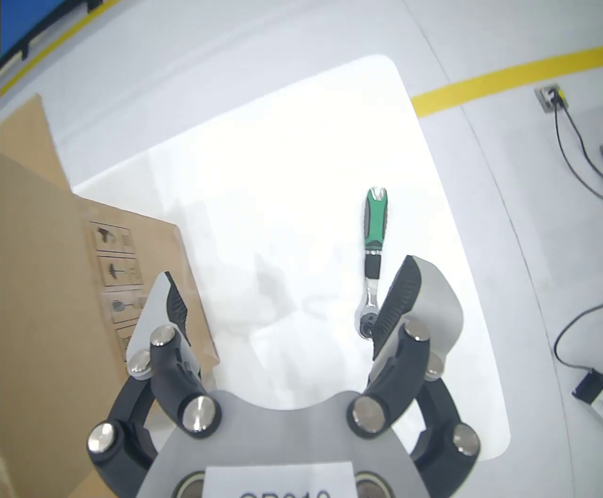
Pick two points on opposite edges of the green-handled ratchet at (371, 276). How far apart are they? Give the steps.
True size ~ 19.8 cm
Edges: (368, 338), (377, 186)
Size in the image = sqrt((377 - 368)**2 + (338 - 186)**2) = 152 px
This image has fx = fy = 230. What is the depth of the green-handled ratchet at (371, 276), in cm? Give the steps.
Distance from the camera = focal length * true size / size in the image = 230 * 19.8 / 152 = 30.0 cm
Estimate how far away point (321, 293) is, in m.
0.325
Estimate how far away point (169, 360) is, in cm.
7.2
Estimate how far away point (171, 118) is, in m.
1.182
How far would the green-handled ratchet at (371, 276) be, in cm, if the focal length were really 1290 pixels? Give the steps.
Distance from the camera = focal length * true size / size in the image = 1290 * 19.8 / 152 = 168.0 cm
